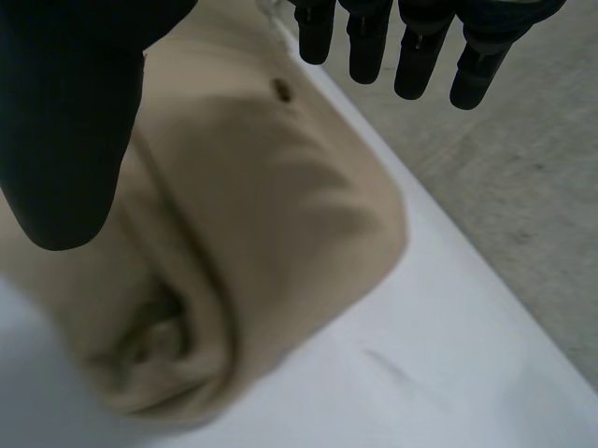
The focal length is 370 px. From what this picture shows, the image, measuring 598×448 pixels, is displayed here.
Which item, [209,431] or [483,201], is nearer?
[209,431]

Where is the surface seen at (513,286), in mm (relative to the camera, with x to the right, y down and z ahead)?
(379, 113, 636)

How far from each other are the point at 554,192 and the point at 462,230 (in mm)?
155

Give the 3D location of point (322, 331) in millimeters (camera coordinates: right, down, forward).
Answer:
(16, 66, 219)

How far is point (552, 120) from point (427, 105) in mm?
212

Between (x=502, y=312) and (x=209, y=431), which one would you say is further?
(x=502, y=312)

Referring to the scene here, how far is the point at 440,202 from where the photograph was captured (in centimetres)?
70.6

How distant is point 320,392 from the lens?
18.6cm

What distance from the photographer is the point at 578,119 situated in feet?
1.899

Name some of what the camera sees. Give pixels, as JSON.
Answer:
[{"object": "cloth roll", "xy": [243, 233]}]

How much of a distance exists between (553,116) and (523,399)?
472 millimetres

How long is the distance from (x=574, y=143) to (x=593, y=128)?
0.031 meters

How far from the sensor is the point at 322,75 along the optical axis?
0.807 metres

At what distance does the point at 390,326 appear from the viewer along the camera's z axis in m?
0.274

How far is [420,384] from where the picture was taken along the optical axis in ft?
0.819

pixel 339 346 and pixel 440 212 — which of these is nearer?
pixel 339 346

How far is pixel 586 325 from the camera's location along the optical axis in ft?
1.896

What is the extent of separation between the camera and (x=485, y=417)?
10.88 inches
